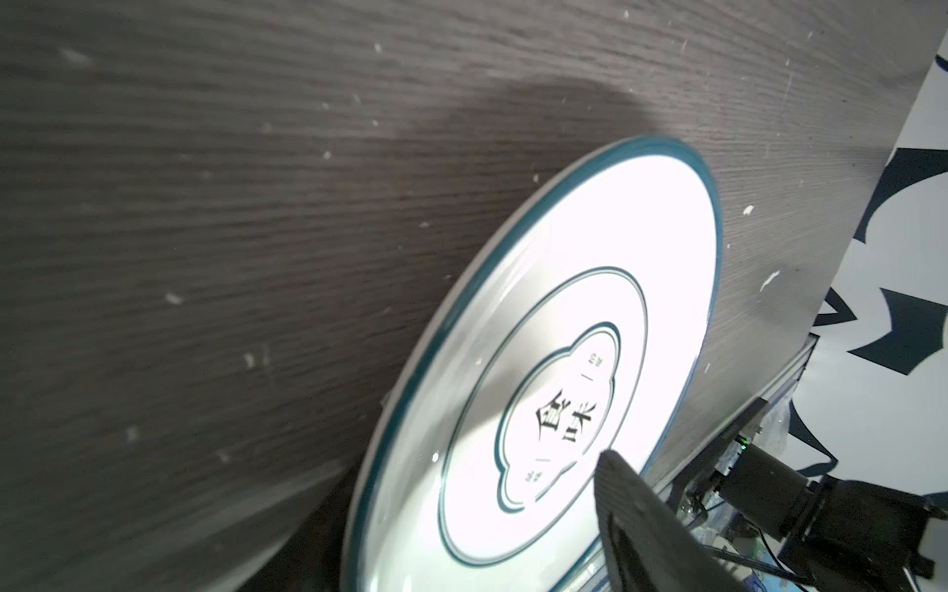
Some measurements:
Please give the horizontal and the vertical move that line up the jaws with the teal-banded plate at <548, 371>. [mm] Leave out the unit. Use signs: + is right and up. +23, +10
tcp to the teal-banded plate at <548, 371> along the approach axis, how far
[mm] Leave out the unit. 29
